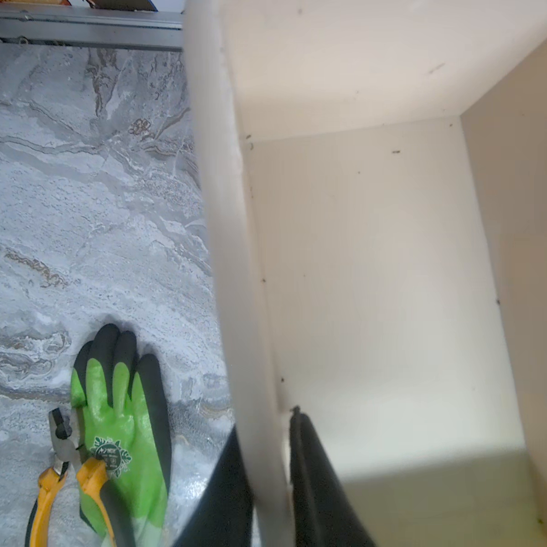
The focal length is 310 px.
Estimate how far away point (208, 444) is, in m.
0.323
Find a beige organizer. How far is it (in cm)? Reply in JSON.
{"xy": [459, 249], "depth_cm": 15.7}
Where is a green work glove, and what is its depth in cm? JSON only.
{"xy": [119, 397], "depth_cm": 30.3}
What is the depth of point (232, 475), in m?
0.069
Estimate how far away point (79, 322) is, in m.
0.324
